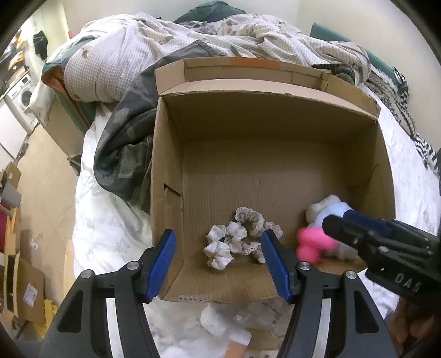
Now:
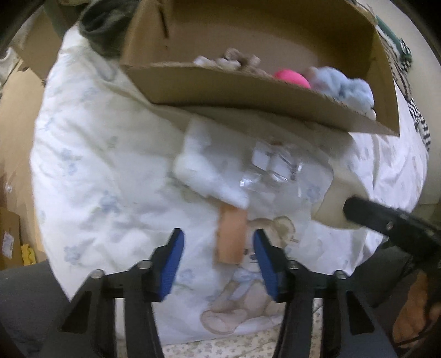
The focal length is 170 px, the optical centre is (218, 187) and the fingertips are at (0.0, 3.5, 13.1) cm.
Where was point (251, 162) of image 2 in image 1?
[246, 309]
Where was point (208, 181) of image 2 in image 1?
[222, 331]
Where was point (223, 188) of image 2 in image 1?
[232, 335]
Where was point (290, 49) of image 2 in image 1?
[294, 185]
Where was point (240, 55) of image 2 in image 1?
[247, 217]
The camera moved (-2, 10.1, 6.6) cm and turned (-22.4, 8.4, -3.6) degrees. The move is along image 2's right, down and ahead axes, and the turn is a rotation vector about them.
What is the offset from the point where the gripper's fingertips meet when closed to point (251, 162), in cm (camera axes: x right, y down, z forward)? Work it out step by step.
Same point in image 1: (246, 309)
Lens distortion: too large to triangulate
Estimated depth ≈ 15.0 cm
Right of the camera = (x - centre x) * depth / focal length = (251 - 218) * 15.0 / 170 = 2.9 cm
Down from the camera = (y - centre y) * depth / focal length = (162 - 187) * 15.0 / 170 = -2.2 cm
Offset = (right, down, depth) - fingertips = (2.9, -2.2, 15.0) - (0.0, 3.5, 13.1) = (2.9, -5.7, 1.9) cm
Would the fingertips close on that exact spot? no
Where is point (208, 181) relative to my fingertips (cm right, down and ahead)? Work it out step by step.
Same point in image 1: (222, 331)
Lens distortion: too large to triangulate
Estimated depth ≈ 12.5 cm
Right of the camera = (x - centre x) * depth / focal length = (208 - 218) * 12.5 / 170 = -0.7 cm
Down from the camera = (y - centre y) * depth / focal length = (181 - 187) * 12.5 / 170 = -0.4 cm
Offset = (right, down, depth) - fingertips = (-0.7, -0.4, 12.5) - (0.0, 3.5, 13.1) = (-0.7, -3.9, -0.6) cm
Would the fingertips close on that exact spot? no
